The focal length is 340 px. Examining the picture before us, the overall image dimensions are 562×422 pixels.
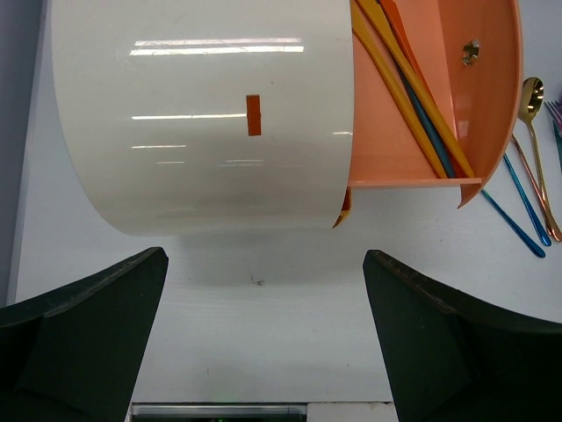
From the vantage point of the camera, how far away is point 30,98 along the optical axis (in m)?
0.433

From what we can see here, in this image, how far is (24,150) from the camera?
16.71 inches

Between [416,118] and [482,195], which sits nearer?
[416,118]

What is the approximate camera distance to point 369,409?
1.310 ft

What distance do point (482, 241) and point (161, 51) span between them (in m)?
0.426

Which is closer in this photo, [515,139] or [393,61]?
[393,61]

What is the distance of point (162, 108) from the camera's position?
0.180m

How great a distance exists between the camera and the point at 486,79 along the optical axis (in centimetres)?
22.8

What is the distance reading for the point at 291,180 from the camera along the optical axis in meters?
0.204

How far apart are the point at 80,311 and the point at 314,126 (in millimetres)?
144

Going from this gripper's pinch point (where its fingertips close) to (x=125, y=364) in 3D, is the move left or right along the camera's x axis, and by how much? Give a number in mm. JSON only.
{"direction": "left", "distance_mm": 43}

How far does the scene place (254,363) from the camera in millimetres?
399

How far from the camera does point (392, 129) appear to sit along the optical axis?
0.836ft

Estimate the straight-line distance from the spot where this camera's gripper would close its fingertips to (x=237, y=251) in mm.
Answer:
269

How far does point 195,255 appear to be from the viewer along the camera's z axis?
41.2 cm

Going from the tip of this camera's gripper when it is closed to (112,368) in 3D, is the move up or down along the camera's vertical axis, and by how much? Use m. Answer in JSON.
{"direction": "down", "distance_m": 0.028}

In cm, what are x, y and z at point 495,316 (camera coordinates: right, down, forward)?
(5.0, 2.3, 7.7)

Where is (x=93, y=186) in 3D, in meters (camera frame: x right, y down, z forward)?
(-0.106, -0.017, 0.197)

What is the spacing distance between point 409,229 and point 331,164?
0.271 m

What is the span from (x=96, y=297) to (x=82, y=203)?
0.375 m

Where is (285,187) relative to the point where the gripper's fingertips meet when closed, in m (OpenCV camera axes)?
(0.011, -0.034, 0.059)

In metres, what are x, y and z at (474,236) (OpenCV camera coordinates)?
(0.250, 0.026, 0.431)

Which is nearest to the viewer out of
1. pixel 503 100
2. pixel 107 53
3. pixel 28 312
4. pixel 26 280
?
pixel 28 312

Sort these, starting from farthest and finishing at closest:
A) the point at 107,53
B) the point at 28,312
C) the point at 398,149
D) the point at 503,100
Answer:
the point at 398,149 → the point at 503,100 → the point at 107,53 → the point at 28,312

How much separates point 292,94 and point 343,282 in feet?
0.933

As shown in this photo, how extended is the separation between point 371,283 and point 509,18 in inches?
7.64

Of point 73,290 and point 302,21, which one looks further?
point 302,21
